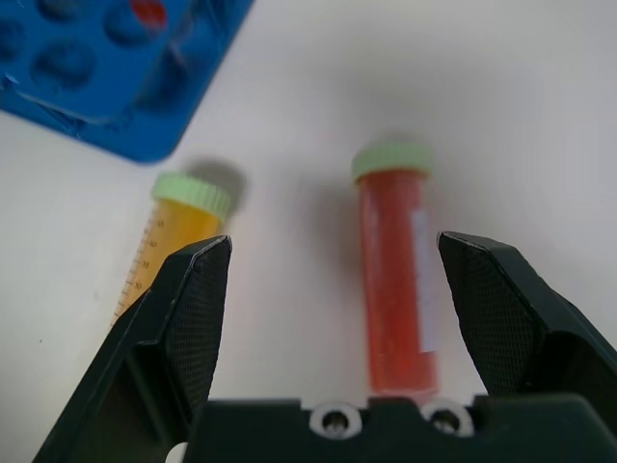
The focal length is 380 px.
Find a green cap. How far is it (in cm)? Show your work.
Location: (180, 188)
Edges: (157, 182), (230, 206)
Size in the image = sqrt((230 - 157)**2 + (206 - 182)**2) = 77 px
Actual size ~ 3.4 cm
Distance = focal length * actual size / size in the image = 380 * 3.4 / 77 = 16.8 cm
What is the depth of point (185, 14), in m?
0.17
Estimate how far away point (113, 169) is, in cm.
19.5
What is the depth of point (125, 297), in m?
0.17
